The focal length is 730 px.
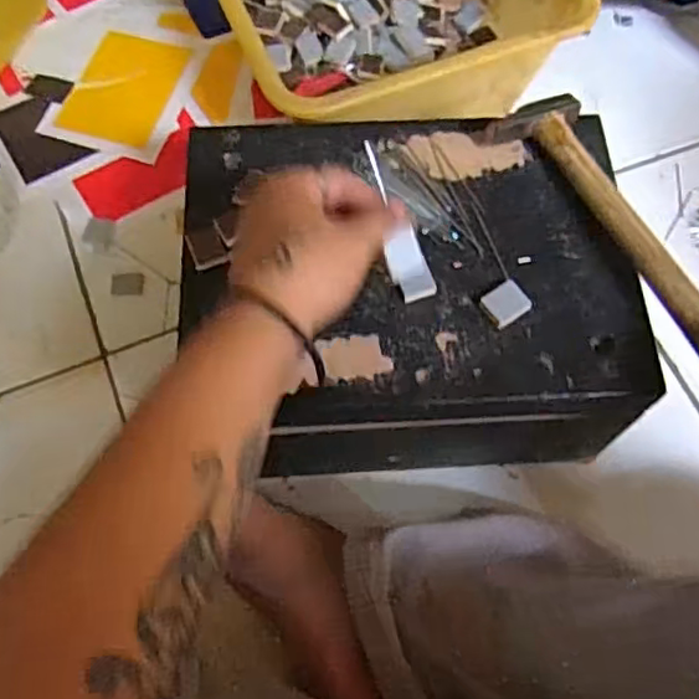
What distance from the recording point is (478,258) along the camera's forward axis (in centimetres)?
44.5

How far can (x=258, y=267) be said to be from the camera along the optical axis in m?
0.311

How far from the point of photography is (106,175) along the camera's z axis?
0.634 metres

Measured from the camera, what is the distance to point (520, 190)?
18.38 inches

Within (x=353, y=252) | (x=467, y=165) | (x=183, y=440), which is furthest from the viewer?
(x=467, y=165)

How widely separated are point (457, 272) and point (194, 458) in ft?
0.756

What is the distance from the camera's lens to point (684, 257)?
60.4 cm

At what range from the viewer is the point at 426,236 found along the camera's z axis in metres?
0.452

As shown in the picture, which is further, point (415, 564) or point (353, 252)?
point (415, 564)

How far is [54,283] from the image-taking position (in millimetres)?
588

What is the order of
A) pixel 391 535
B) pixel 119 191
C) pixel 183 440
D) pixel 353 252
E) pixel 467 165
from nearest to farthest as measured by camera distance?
pixel 183 440 < pixel 353 252 < pixel 391 535 < pixel 467 165 < pixel 119 191

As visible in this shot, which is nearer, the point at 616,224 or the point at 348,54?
the point at 616,224

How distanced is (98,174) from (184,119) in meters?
0.091

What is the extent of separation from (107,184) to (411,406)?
0.370 metres

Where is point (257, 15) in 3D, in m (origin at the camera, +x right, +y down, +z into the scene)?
(-0.086, -0.314, 0.681)

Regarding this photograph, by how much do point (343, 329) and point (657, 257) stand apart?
0.185 m

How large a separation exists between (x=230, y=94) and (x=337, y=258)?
15.77 inches

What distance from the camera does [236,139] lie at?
485 millimetres

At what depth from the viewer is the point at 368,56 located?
623 millimetres

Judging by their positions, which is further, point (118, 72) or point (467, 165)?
point (118, 72)

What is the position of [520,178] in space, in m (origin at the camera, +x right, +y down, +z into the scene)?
(0.111, -0.111, 0.472)

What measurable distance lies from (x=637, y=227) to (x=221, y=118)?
0.386 metres

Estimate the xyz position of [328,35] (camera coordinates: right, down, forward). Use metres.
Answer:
(-0.018, -0.275, 0.634)
